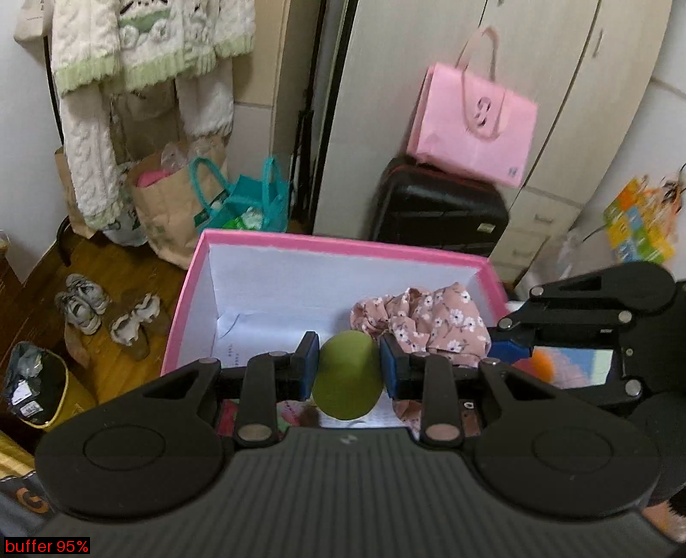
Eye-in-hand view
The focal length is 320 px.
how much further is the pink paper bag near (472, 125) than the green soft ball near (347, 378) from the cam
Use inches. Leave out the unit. 22.7
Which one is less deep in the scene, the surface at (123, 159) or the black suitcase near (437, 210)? black suitcase near (437, 210)
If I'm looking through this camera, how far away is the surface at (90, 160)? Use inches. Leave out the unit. 18.5
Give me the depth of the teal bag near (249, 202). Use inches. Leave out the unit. 33.0
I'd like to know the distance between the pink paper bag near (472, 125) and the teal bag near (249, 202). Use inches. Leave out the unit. 24.5
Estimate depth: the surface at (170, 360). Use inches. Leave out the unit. 5.2
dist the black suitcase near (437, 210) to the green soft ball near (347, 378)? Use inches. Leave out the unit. 28.1
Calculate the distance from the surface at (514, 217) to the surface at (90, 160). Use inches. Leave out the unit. 50.5
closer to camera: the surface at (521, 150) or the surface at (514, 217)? surface at (521, 150)
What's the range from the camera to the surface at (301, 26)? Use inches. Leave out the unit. 30.3
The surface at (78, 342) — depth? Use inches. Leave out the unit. 28.7
